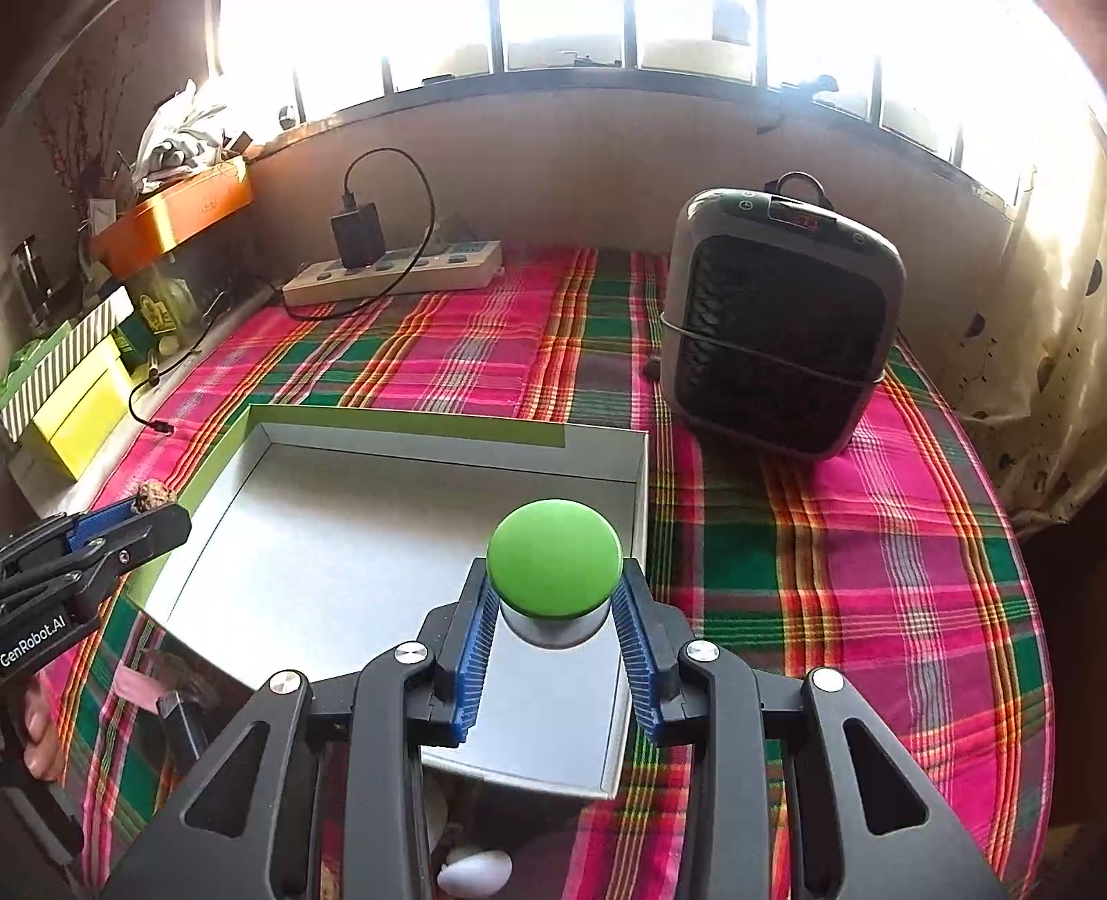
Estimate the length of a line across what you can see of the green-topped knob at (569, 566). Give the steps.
Actual span ≈ 3.2 cm
Edges: (498, 593), (621, 548)
Apparent span = sqrt((621 - 498)^2 + (593 - 548)^2) = 131 px
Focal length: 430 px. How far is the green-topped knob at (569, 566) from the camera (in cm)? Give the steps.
Distance = focal length * actual span / apparent span = 430 * 3.2 / 131 = 10.5 cm
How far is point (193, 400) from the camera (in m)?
0.30
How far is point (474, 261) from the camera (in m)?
0.37
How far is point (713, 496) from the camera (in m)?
0.20
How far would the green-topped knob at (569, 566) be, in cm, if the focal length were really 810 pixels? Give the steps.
Distance = focal length * actual span / apparent span = 810 * 3.2 / 131 = 19.8 cm
